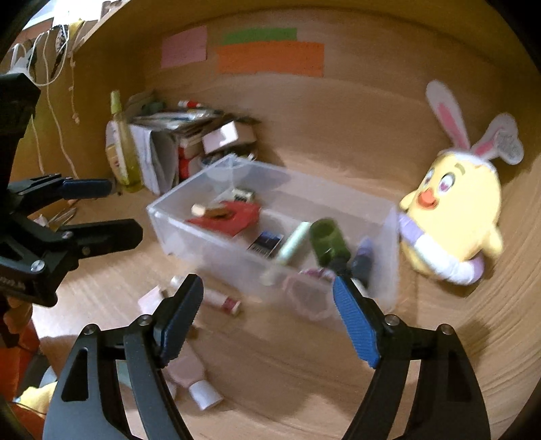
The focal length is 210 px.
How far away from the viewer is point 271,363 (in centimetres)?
16.1

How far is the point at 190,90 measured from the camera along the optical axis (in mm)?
373

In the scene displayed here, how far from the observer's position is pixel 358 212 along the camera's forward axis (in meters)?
0.263

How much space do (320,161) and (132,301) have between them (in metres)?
0.362

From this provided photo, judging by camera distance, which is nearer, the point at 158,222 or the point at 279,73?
the point at 158,222

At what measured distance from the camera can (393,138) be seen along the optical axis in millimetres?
269

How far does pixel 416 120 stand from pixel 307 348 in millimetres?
345

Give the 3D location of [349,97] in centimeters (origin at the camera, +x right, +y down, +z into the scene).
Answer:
(13.1, -20.0, 26.6)

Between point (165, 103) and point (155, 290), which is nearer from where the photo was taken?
point (155, 290)

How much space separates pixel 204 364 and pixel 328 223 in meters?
0.210

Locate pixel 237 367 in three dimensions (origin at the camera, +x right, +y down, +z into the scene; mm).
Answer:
(-26, 129, 156)

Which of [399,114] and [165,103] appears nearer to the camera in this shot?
[399,114]

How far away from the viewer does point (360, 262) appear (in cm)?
22.1

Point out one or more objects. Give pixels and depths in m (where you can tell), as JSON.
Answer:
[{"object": "clear plastic bin", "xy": [216, 250]}, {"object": "dark green bottle", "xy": [326, 240], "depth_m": 0.240}, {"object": "yellow bunny-eared plush", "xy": [453, 210]}]

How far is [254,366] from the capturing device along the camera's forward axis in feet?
0.517

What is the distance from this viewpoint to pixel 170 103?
0.413 m

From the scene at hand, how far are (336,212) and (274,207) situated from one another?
0.326 ft

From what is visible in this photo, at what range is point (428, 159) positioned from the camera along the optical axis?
0.254 metres
